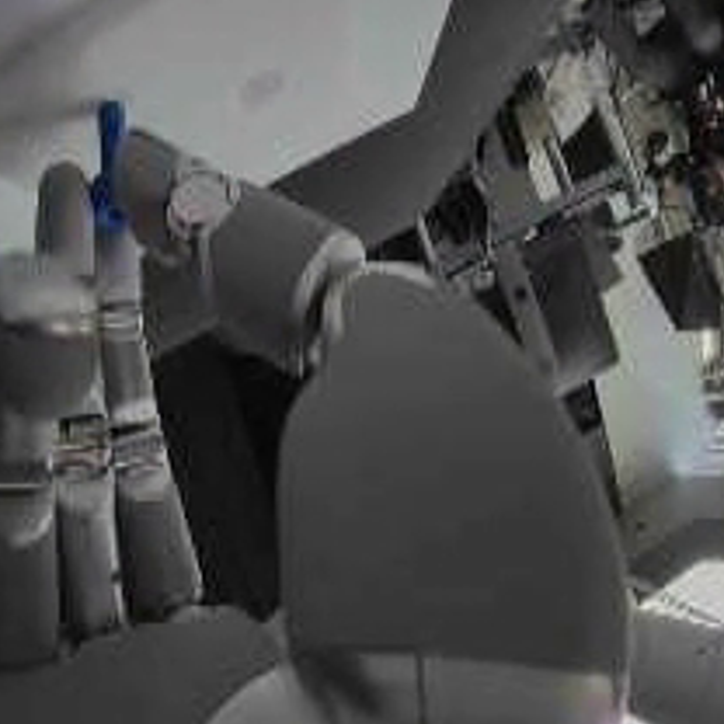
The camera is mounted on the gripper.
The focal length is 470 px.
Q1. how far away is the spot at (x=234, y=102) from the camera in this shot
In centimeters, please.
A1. The spot at (x=234, y=102) sits about 15.6 cm away.

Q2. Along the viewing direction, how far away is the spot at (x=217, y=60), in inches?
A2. It's roughly 5.0 in from the lens.

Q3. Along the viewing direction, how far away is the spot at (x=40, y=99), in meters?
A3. 0.094 m, roughly.

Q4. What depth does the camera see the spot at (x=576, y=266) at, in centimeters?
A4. About 140.3 cm from the camera.

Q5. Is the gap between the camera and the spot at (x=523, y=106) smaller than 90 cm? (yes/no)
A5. no

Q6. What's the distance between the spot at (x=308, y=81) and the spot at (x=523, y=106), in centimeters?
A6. About 133.4 cm apart.

